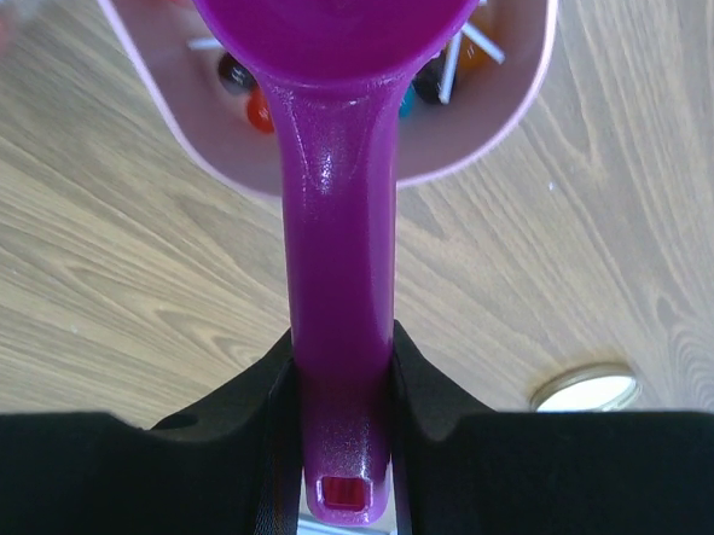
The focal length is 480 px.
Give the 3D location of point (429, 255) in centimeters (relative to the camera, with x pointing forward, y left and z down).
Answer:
(23.8, -3.6, -0.6)

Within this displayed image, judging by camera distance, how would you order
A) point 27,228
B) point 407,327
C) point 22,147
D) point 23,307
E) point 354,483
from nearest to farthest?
point 354,483 → point 22,147 → point 27,228 → point 23,307 → point 407,327

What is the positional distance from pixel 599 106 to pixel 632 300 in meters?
0.156

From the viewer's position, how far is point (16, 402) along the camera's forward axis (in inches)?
11.39

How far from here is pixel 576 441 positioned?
0.107 feet

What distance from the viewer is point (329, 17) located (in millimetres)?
81

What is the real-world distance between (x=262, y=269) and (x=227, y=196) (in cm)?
4.7

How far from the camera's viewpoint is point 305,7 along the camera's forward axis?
81mm

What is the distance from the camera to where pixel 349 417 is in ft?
0.357

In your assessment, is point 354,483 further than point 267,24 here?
Yes

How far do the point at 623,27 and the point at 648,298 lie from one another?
0.189m

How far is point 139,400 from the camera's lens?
1.001 ft

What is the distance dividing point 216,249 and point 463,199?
114mm

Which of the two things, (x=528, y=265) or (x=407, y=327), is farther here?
(x=407, y=327)

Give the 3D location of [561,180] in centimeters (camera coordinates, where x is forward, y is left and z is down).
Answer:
(21.1, -9.2, -3.9)

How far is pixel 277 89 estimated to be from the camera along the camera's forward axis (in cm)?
8.3

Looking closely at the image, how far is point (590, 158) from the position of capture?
0.671ft

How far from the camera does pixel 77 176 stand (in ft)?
0.593

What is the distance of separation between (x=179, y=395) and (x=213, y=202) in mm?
164

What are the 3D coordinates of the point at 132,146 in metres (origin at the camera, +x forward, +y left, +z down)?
(0.174, 0.082, -0.044)

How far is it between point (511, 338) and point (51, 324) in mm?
264

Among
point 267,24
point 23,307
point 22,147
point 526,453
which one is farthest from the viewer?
point 23,307

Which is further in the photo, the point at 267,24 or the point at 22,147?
the point at 22,147
